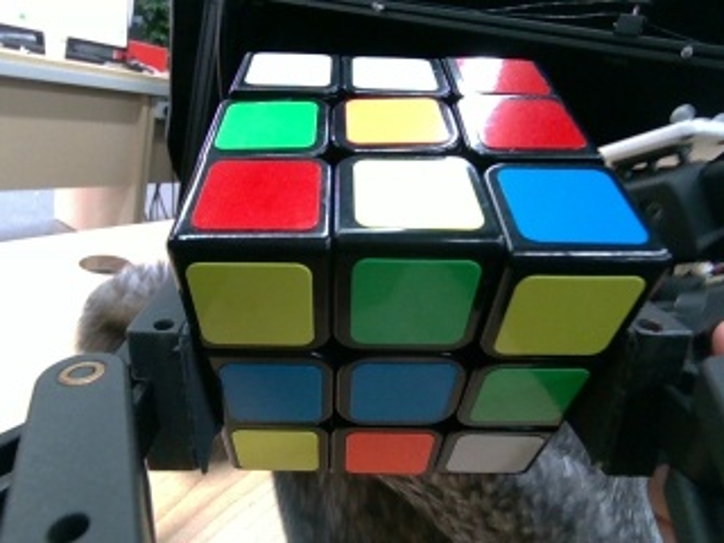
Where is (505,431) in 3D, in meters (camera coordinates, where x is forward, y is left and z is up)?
(0.090, -0.026, -0.029)

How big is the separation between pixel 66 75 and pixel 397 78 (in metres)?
1.732

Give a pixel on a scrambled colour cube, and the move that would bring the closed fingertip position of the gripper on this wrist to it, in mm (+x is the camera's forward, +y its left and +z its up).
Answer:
(394, 272), offset (-46, -2, 2)

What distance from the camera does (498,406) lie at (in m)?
0.085

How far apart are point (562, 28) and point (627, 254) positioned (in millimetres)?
1187

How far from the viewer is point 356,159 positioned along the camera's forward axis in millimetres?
74

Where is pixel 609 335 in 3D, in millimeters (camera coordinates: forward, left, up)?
(74, -36, -9)

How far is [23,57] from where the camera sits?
1.330 meters

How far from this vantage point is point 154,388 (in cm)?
7.2

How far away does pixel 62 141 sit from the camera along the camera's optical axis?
1515mm

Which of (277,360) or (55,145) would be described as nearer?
(277,360)

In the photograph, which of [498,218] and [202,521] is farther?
[202,521]

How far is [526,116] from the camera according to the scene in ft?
0.278

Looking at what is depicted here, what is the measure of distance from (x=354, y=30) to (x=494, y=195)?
137.2cm

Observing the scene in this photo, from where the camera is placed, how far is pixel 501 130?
0.081 meters

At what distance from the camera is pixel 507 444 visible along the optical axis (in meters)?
0.092

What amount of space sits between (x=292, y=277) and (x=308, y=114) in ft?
0.104

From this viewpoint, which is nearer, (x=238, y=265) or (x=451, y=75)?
(x=238, y=265)
